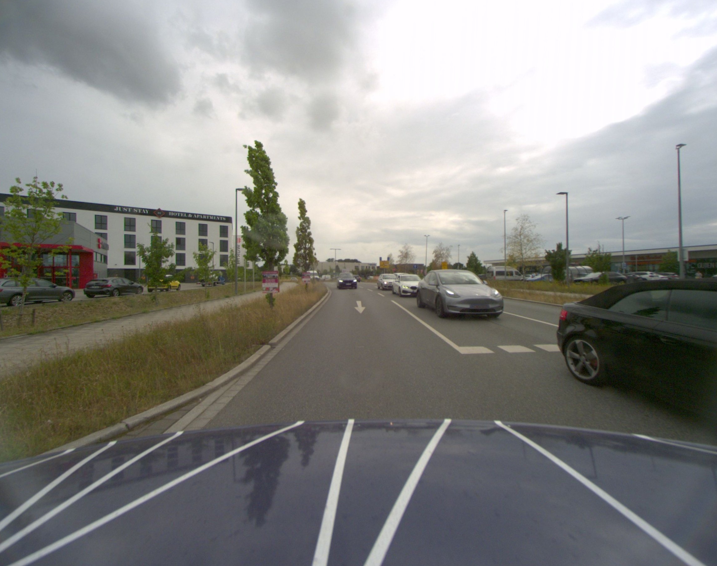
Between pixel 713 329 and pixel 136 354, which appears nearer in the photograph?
pixel 713 329

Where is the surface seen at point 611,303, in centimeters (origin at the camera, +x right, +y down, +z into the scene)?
(311, 25, 360)

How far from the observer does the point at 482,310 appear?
869 centimetres

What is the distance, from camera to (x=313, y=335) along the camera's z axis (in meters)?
7.74

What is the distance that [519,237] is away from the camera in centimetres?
2866

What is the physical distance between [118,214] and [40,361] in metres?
62.1

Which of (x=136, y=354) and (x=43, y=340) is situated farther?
(x=43, y=340)

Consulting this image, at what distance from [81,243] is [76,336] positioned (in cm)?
3103

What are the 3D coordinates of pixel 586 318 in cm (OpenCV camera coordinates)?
(305, 48, 393)

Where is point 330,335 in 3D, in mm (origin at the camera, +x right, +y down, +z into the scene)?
(-772, 1416, 7734)

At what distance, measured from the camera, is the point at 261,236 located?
10.2 m

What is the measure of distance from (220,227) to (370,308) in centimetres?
5810

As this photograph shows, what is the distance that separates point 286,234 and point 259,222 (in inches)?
47.0

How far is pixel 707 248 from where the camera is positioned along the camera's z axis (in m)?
49.9

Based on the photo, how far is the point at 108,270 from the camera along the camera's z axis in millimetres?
50783

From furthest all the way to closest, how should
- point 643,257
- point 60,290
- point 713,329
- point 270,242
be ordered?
point 643,257, point 60,290, point 270,242, point 713,329

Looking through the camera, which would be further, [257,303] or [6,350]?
[257,303]

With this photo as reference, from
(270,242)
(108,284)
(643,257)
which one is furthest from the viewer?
(643,257)

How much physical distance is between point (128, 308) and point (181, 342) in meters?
17.9

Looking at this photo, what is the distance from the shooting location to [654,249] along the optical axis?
5600cm

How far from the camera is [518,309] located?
42.7 feet

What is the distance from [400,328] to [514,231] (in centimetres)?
2588

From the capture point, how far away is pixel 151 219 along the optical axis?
54034 mm
